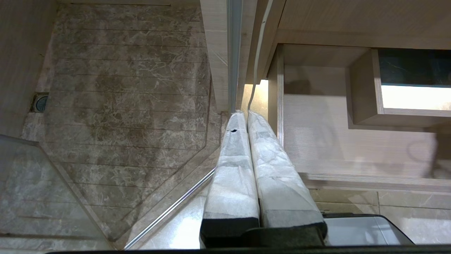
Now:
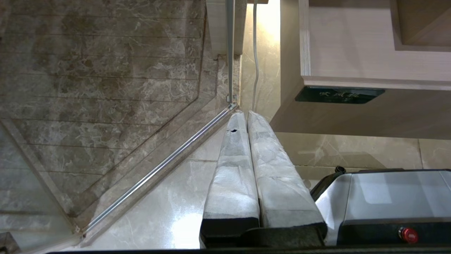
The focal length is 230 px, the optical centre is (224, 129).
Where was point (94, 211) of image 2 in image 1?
[128, 237]
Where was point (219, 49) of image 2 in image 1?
[222, 106]
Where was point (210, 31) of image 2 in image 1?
[216, 100]
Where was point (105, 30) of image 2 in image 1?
[131, 88]
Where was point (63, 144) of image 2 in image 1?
[101, 183]
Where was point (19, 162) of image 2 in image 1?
[68, 197]
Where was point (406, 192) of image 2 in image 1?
[351, 231]
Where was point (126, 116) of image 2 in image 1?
[149, 161]
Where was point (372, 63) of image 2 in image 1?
[331, 139]
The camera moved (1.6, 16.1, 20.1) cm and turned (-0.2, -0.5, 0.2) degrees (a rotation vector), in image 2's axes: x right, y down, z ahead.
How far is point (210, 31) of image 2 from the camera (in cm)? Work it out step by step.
Same point in image 1: (216, 100)
Lens distortion: small
With the camera's turn undone = (216, 100) rotated by (0.2, 0.5, -0.2) degrees = (218, 99)
Disparity in y = 99 − 31 = 68 px
Pixels from centre = 99 − 129 = -30 px
Depth = (focal length × move down − pixels from centre × move ahead) / disparity = (230 × 16.1 − (-30) × 20.1) / 68 = (3703 − (-603)) / 68 = 4306 / 68 = 63.3 cm
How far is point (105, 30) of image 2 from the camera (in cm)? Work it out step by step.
Same point in image 1: (131, 88)
Lens distortion: small
With the camera's turn undone = (131, 88) rotated by (0.2, 0.5, -0.2) degrees = (133, 88)
Disparity in y = 88 − 30 = 58 px
Pixels from centre = 88 − 129 = -41 px
Depth = (focal length × move down − pixels from centre × move ahead) / disparity = (230 × 16.1 − (-41) × 20.1) / 58 = (3703 − (-824.1)) / 58 = 4527.1 / 58 = 78.1 cm
